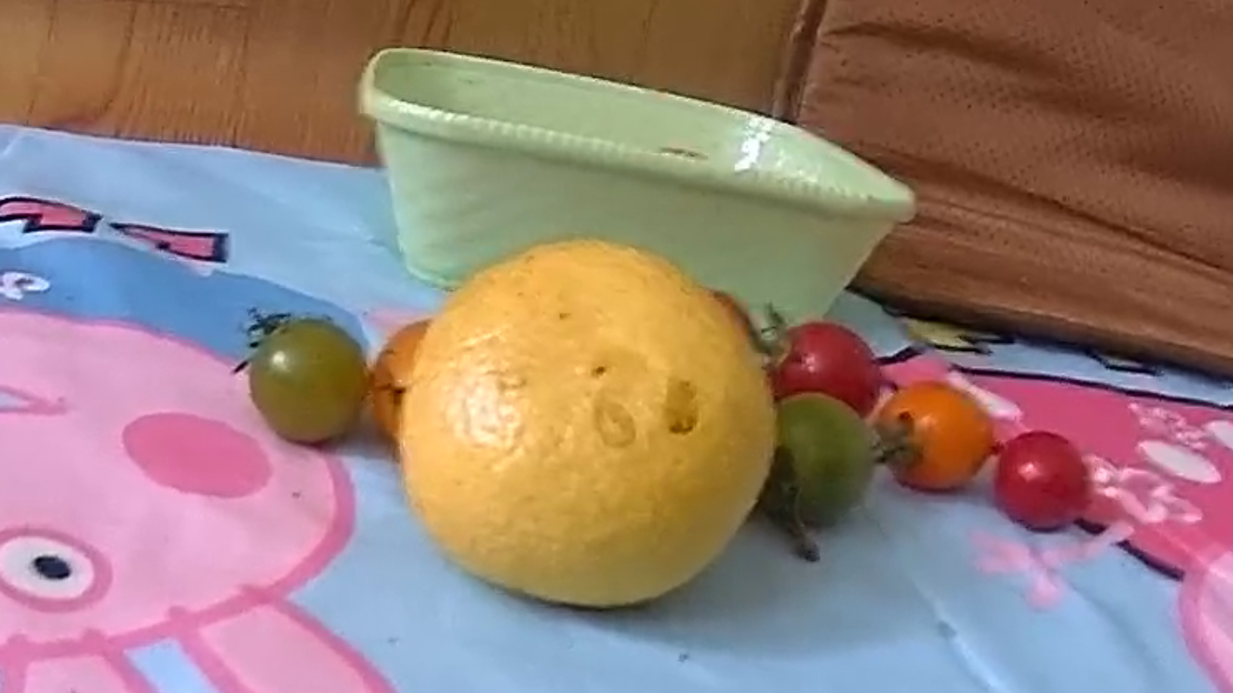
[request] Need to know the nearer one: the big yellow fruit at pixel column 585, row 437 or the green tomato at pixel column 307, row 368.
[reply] I'd say the big yellow fruit.
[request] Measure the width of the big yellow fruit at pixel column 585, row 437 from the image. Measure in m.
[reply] Around 0.065 m, I'd say.
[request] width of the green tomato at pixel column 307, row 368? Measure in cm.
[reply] It measures about 2.5 cm.
